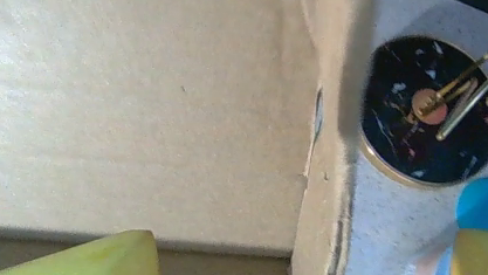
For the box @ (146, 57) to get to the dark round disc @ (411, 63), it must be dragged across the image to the right.
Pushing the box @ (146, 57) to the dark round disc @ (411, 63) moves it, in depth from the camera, farther
